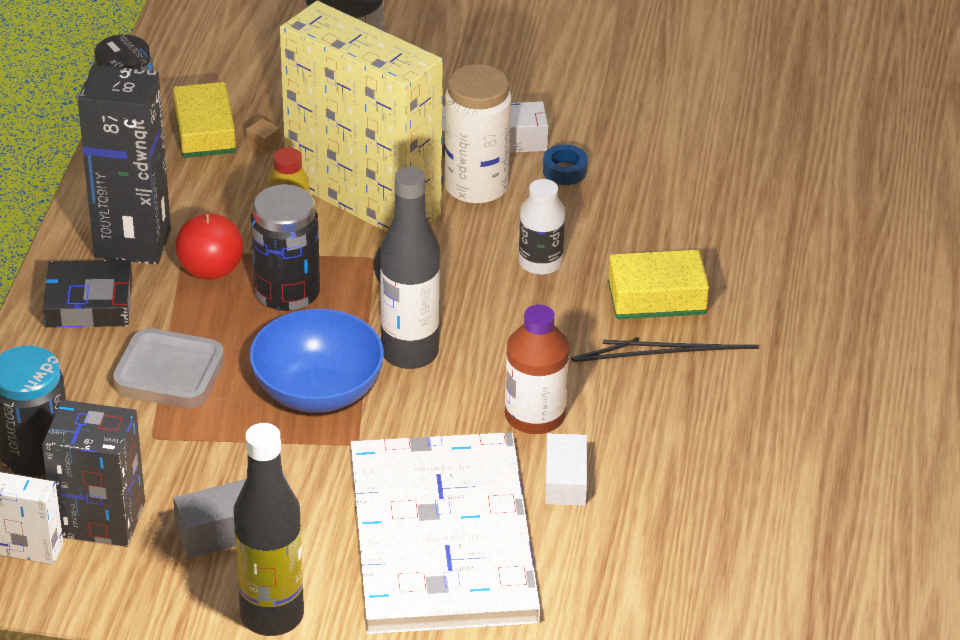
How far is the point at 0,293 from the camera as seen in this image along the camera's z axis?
376.6cm

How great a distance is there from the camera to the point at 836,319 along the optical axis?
2.770 m

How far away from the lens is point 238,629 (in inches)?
95.69

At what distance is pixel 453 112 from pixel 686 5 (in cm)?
49.2

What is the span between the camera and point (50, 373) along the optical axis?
251.4 centimetres

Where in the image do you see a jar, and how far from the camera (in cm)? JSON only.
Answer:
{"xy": [27, 406], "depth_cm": 250.7}

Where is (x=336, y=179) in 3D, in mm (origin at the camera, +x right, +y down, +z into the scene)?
(-157, -154, 2868)

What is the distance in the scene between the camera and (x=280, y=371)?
268.0 centimetres

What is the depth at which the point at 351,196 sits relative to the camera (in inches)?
112.92

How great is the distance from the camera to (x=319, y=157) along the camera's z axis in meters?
2.866

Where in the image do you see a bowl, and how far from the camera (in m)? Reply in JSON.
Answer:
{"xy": [316, 359], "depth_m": 2.699}

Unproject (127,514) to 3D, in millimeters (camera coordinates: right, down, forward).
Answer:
(-335, 185, 2485)

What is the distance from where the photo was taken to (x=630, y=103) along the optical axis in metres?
3.047

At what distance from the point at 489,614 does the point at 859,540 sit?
14.85 inches

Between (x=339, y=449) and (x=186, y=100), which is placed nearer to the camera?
(x=339, y=449)

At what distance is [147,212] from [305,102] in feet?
0.697

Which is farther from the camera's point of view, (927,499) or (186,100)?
(186,100)

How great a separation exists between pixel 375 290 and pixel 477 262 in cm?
11.9

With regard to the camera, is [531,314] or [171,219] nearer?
[531,314]
